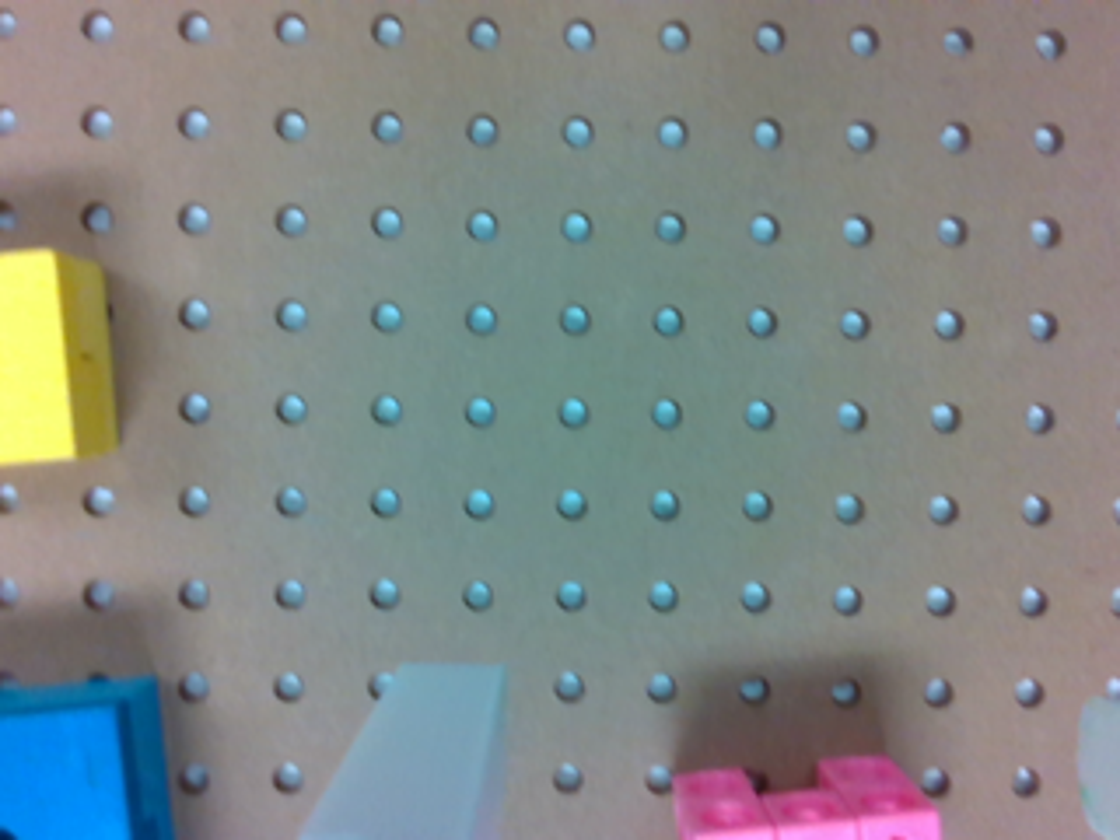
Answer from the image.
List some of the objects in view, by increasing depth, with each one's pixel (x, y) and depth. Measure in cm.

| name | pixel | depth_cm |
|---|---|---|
| yellow block | [57, 390] | 24.8 |
| blue block | [85, 761] | 25.3 |
| pink toy block | [880, 796] | 26.2 |
| pink toy block | [715, 803] | 26.5 |

